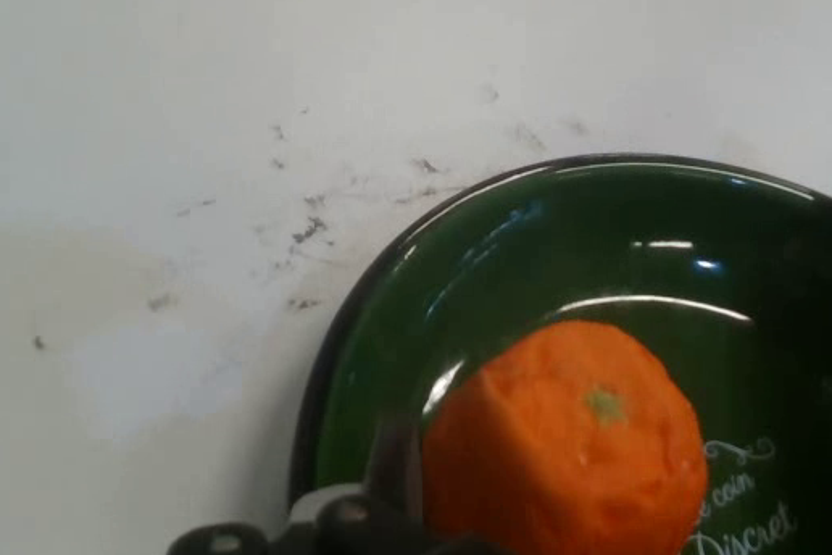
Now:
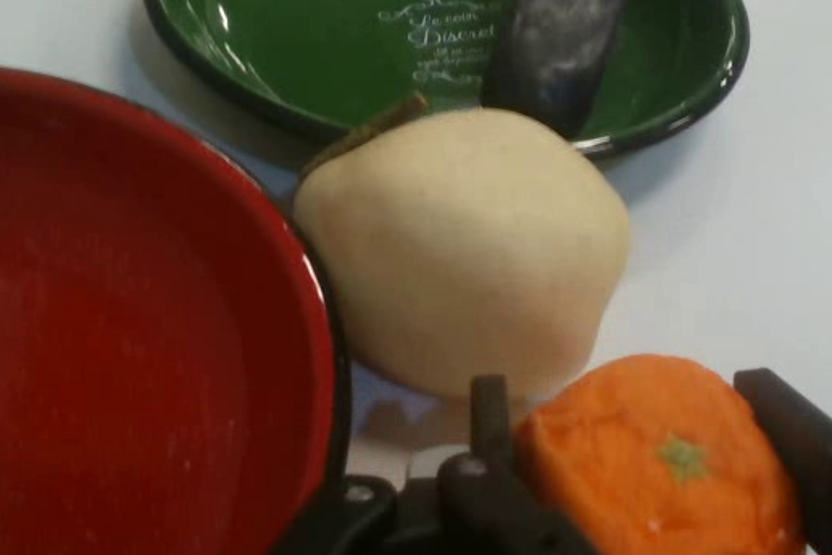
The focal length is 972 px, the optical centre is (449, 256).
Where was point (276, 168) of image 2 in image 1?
out of view
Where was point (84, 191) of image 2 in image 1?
out of view
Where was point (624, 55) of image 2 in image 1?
out of view
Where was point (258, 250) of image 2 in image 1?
out of view
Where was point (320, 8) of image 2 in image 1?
hidden
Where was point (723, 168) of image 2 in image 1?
out of view
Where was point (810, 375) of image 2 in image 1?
out of view
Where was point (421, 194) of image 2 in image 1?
out of view
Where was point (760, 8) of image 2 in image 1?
out of view
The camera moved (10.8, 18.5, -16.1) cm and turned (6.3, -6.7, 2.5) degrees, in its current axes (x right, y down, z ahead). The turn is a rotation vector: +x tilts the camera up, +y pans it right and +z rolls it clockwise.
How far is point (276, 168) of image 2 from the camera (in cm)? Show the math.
Same point in image 1: out of view, so can't triangulate
Depth by eye ≈ 32.7 cm
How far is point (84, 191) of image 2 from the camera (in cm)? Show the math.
Same point in image 1: out of view, so can't triangulate
Depth by eye ≈ 28.0 cm
